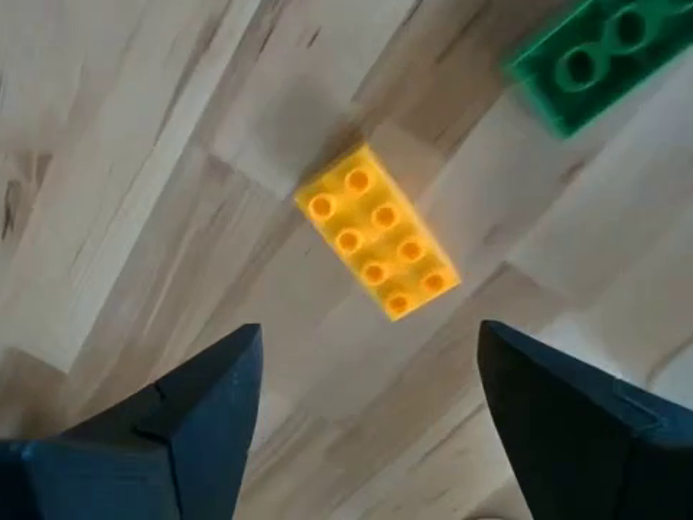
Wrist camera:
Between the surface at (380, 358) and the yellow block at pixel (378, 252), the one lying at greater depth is the surface at (380, 358).
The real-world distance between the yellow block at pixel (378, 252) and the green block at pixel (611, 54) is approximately 9.8cm.
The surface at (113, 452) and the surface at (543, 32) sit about 15.7cm from each other.
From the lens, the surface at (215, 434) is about 7.5cm away.
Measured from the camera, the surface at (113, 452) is 4.7cm away.
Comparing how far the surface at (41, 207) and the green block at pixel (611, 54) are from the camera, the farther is the surface at (41, 207).
